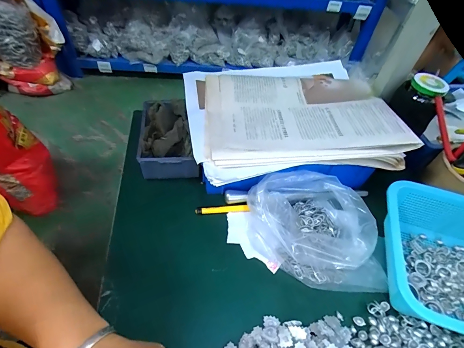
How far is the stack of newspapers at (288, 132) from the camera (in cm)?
41.5
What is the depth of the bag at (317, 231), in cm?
37.1
